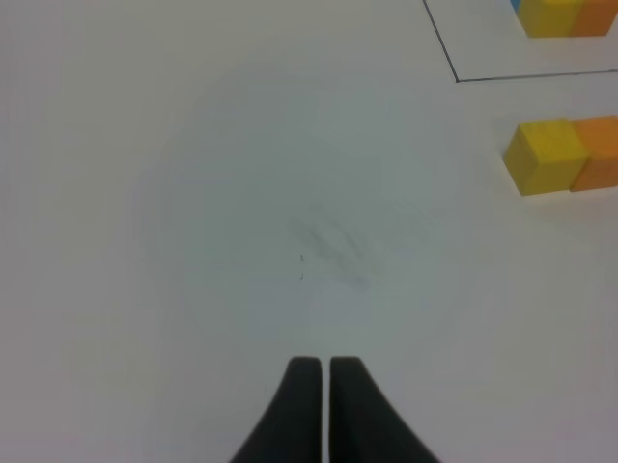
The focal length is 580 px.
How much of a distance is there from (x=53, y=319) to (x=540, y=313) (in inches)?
11.02

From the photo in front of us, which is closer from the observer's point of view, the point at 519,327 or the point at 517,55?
the point at 519,327

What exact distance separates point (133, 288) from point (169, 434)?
0.089 m

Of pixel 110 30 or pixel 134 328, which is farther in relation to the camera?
pixel 110 30

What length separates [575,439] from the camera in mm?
307

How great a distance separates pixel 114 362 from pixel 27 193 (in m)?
0.137

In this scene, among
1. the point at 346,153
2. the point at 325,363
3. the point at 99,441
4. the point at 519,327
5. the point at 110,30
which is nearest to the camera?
the point at 325,363

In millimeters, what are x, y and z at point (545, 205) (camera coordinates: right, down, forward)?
(155, -20, 396)

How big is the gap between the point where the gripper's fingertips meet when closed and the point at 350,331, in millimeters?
213

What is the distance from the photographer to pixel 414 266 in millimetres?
362

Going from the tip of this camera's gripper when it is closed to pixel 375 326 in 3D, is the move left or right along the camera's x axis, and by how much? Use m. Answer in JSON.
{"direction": "right", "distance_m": 0.032}

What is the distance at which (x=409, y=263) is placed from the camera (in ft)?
1.192

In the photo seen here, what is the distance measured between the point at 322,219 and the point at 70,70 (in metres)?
0.232

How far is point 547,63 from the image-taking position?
1.574 feet

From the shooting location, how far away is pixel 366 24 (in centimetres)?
49.8

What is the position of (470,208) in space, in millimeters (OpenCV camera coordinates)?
(104, -18, 391)

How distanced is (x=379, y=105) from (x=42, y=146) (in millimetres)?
242

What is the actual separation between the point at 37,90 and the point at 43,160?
0.237 ft

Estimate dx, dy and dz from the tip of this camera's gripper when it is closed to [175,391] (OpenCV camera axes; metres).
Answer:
(-0.077, 0.052, 0.187)

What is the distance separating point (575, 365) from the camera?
13.02 inches

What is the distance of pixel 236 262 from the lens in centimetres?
35.8

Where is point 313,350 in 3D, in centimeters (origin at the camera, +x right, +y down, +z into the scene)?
(-0.1, 6.4, 32.6)

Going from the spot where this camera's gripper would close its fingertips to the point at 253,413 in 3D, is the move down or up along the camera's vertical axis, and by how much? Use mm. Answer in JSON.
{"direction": "down", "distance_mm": 63}

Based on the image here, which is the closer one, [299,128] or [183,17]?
[299,128]

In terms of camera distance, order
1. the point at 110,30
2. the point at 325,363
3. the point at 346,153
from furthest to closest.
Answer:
the point at 110,30, the point at 346,153, the point at 325,363

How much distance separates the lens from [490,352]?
332mm

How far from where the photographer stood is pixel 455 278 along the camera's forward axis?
35.9 cm
